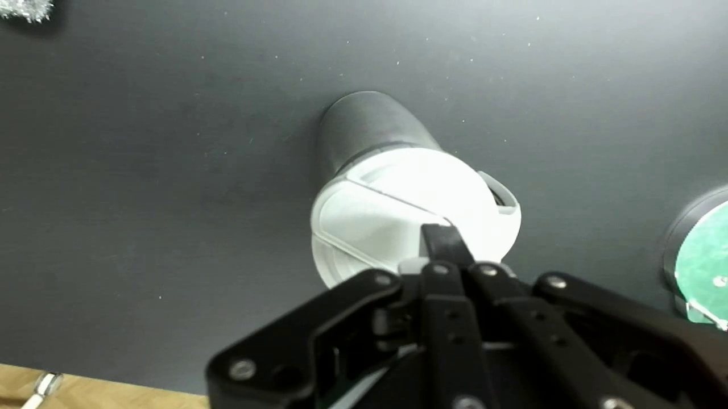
Question: Roughly how far is the point at (521,172) from the point at (216,288) in the actual scene? Use a full sentence.
Answer: A string stretched from the point at (521,172) to the point at (216,288) would measure 35.4 cm.

Question: From the point at (694,201), how far is the point at (41,75)? Use a full sentence.
Answer: Taking depth into account, the point at (694,201) and the point at (41,75) are 68.0 cm apart.

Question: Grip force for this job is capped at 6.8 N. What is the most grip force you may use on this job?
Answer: I may use at most 6.8 N of grip force.

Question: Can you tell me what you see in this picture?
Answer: I see a dark cup with a white lid on a black surface, my black gripper in front of it, part of a green-topped round object at the right, and a bit of something silvery and fuzzy in the top left corner.

Question: camera to the pale lid at (369,221) longer than camera to the point at (41,75)? Write 1 for yes and 0 for no.
Answer: 0

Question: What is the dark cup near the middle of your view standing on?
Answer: The dark cup is on a black surface.

Question: Give an estimate of the distance between the point at (416,62) and the pale lid at (369,221). Use a full sentence.
Answer: The point at (416,62) and the pale lid at (369,221) are 25.9 cm apart.

